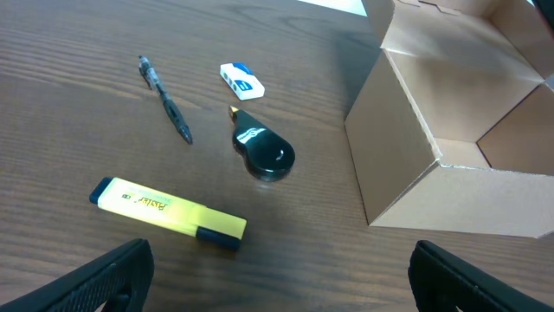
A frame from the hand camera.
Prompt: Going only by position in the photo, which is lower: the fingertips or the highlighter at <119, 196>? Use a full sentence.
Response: The fingertips are lower in the photo.

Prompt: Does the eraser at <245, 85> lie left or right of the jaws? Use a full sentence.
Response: With respect to the fingers, the eraser at <245, 85> is located on the left.

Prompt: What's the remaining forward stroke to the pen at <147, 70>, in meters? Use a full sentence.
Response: Along the gripper's pointing direction, the pen at <147, 70> lies ahead of the fingertips by 0.246 m.

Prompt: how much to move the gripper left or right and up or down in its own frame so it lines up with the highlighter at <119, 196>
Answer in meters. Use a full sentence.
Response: The sideways and vertical offset from the gripper's axis to the highlighter at <119, 196> is 0.117 m to the left and 0.045 m down.

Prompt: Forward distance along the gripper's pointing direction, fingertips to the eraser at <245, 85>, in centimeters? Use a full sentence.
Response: Moving straight along its axis, the tool tip reaches the level of the eraser at <245, 85> after 24.7 cm.

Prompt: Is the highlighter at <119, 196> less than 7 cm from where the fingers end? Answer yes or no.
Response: no

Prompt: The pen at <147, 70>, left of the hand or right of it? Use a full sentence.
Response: With respect to the fingers, the pen at <147, 70> is located on the left.

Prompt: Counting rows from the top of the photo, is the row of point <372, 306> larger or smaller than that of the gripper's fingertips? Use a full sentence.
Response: The row number is larger for point <372, 306>.

